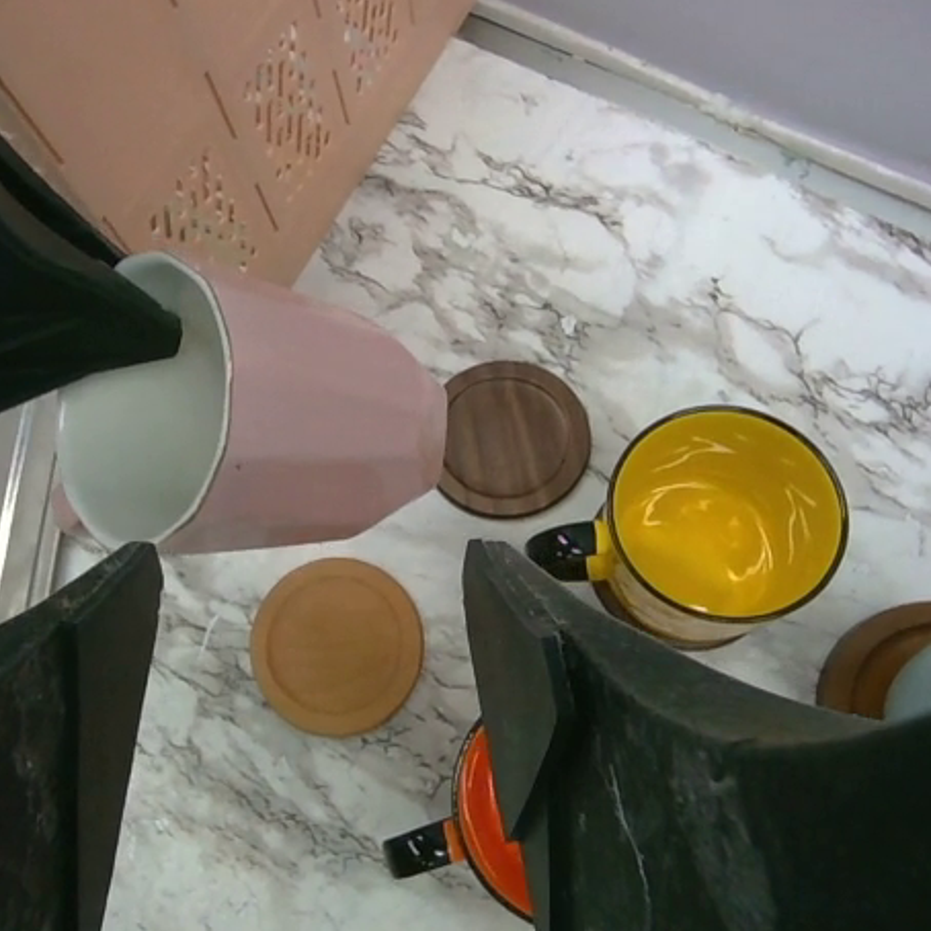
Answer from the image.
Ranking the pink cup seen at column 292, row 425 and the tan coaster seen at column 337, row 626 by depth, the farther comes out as the tan coaster.
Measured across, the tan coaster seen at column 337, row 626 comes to 9.0 centimeters.
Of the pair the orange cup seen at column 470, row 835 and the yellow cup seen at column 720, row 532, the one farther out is the yellow cup.
